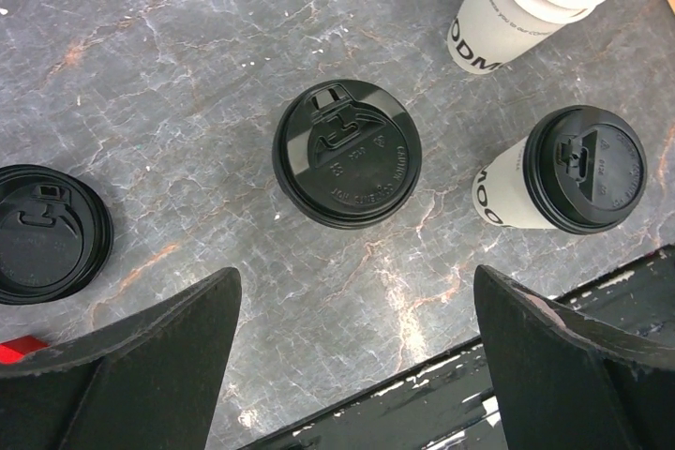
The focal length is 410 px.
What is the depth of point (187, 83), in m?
0.330
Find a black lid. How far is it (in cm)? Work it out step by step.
Position in the image: (347, 141)
Endpoints: (294, 101), (400, 207)
Size in pixels = sqrt((400 - 294)**2 + (207 - 101)**2) = 150 px
Actual size ~ 8.6 cm
Distance = focal length * actual size / size in pixels = 410 * 8.6 / 150 = 23.5 cm
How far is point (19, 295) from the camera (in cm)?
26.5
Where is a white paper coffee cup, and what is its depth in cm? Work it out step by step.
Position in the image: (562, 183)
Endpoints: (554, 228), (566, 108)
Size in pixels = sqrt((566 - 554)**2 + (228 - 108)**2) = 121 px
Actual size ~ 8.1 cm
Distance = focal length * actual size / size in pixels = 410 * 8.1 / 121 = 27.4 cm
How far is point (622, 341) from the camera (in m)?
0.081
